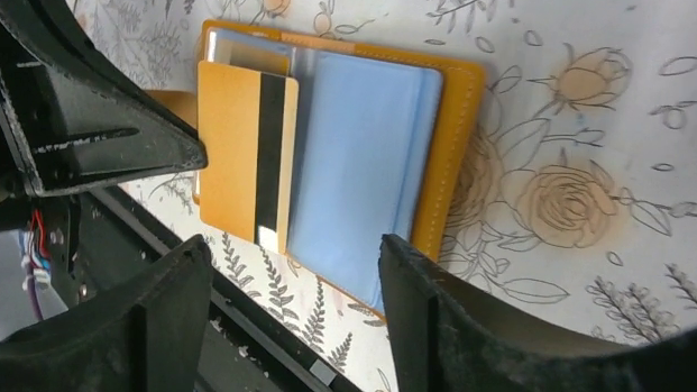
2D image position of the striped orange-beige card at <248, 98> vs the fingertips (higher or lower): higher
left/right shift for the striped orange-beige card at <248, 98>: 0.8 in to the left
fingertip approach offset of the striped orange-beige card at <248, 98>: 3.3 in
